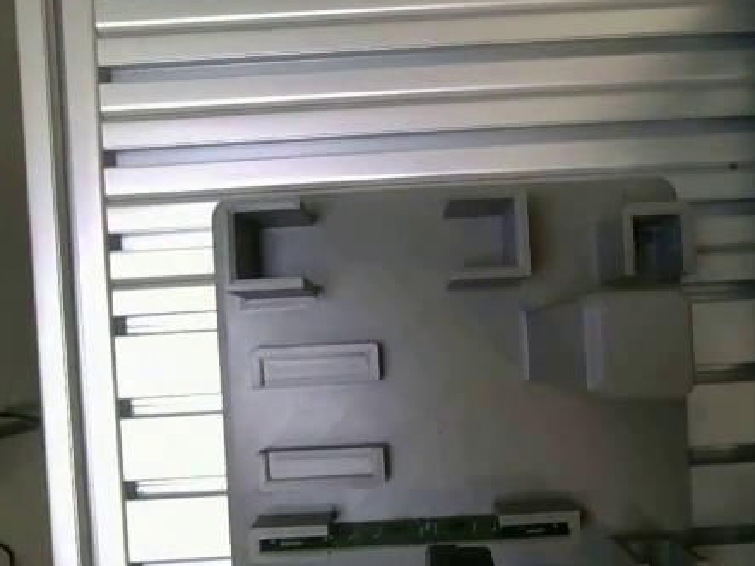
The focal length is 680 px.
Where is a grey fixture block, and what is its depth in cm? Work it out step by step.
Location: (327, 365)
Endpoints: (251, 368), (381, 362)
Size in pixels = sqrt((381 - 251)^2 + (368 - 362)^2) = 130 px
Actual size ≈ 5.9 cm
Distance = focal length * actual size / size in pixels = 680 * 5.9 / 130 = 30.9 cm
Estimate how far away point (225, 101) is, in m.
0.32
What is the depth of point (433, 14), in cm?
31.9
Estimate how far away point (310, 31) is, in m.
0.32
